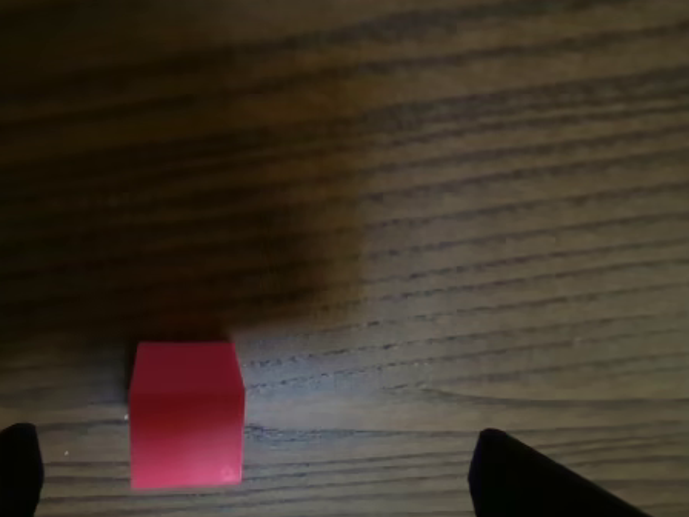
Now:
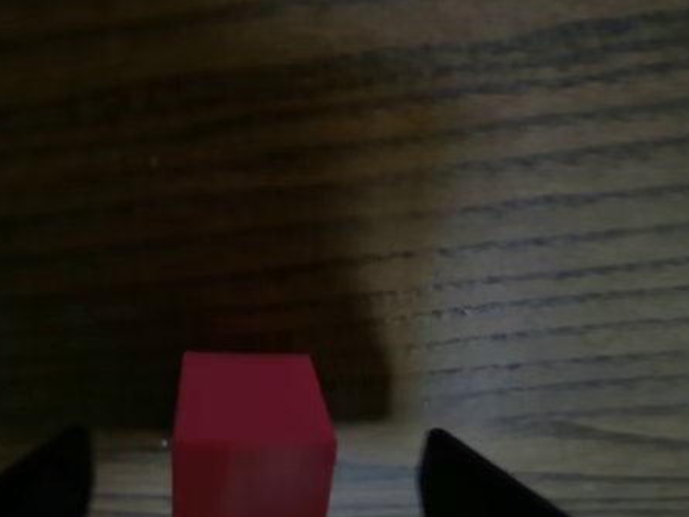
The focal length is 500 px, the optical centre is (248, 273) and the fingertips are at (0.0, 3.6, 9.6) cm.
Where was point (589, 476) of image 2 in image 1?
[457, 432]
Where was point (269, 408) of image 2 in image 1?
[201, 373]
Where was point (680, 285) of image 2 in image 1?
[497, 281]
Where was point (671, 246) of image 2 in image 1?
[486, 253]
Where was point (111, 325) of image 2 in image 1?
[84, 323]
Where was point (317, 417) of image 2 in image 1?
[234, 377]
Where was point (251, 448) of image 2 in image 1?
[185, 395]
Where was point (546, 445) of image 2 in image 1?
[420, 408]
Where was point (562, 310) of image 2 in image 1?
[416, 302]
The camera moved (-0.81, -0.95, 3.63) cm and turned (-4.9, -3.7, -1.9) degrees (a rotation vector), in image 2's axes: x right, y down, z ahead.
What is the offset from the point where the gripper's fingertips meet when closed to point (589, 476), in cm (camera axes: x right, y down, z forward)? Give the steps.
Same point in image 1: (457, 432)
Lens distortion: small
With the camera's turn undone = (457, 432) rotated by (4.9, 3.7, 1.9) degrees = (486, 397)
Parallax in x = 486 - 589 = -103 px
Pixels from centre = 486 - 248 = 238 px
Depth = (focal length * move right - pixels from centre * move ahead) / parallax = (500 * (-0.81) - 238 * 3.63) / (-103) = (-405 - 863.94) / (-103) = -1268.94 / (-103) = 12.3 cm
Right of the camera = (x - centre x) * depth / focal length = (589 - 248) * 12.3 / 500 = 8.4 cm
Down from the camera = (y - centre y) * depth / focal length = (476 - 273) * 12.3 / 500 = 5.0 cm
Offset = (right, down, depth) - fingertips = (8.4, 5.0, 12.3) - (0.0, 3.6, 9.6) = (8.4, 1.4, 2.7) cm
If I closed now, would that point be between the fingertips? no
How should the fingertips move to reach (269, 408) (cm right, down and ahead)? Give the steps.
Same point in image 1: (201, 373)
Lens distortion: small
With the camera's turn undone = (201, 373) rotated by (4.9, 3.7, 1.9) degrees = (231, 328)
Parallax in y = 328 - 408 = -80 px
Pixels from centre = 328 - 273 = 55 px
Depth = (focal length * move down - pixels from centre * move ahead) / parallax = (500 * (-0.95) - 55 * 3.63) / (-80) = (-475 - 199.65) / (-80) = -674.65 / (-80) = 8.4 cm
Right of the camera = (x - centre x) * depth / focal length = (269 - 248) * 8.4 / 500 = 0.4 cm
Down from the camera = (y - centre y) * depth / focal length = (408 - 273) * 8.4 / 500 = 2.3 cm
Offset = (right, down, depth) - fingertips = (0.4, 2.3, 8.4) - (0.0, 3.6, 9.6) = (0.4, -1.3, -1.2) cm
If I closed now, would that point be between the fingertips? maybe
